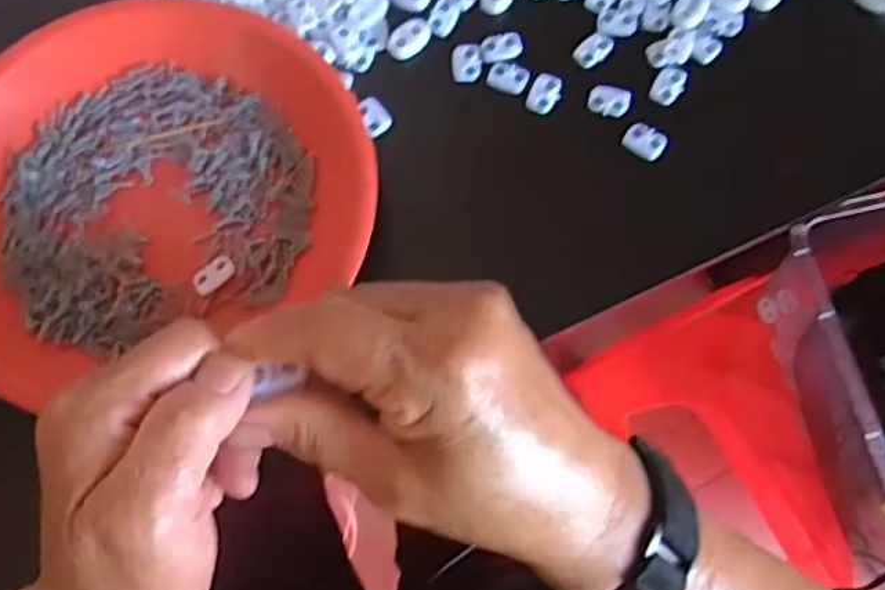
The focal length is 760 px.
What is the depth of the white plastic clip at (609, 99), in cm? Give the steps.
Endpoints: (587, 101), (631, 101)
Physical span ≈ 2.2 cm
Span in the image = 631 - 587 = 44 px
Depth = focal length * physical span / span in the image = 760 * 2.2 / 44 = 38.0 cm
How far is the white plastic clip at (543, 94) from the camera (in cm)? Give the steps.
Endpoints: (552, 74), (536, 114)
Physical span ≈ 2.1 cm
Span in the image = sqrt((552 - 536)^2 + (114 - 74)^2) = 43 px
Depth = focal length * physical span / span in the image = 760 * 2.1 / 43 = 37.1 cm
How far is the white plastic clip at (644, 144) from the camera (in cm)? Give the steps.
Endpoints: (626, 129), (662, 154)
Physical span ≈ 2.1 cm
Span in the image = sqrt((662 - 626)^2 + (154 - 129)^2) = 44 px
Depth = focal length * physical span / span in the image = 760 * 2.1 / 44 = 36.3 cm
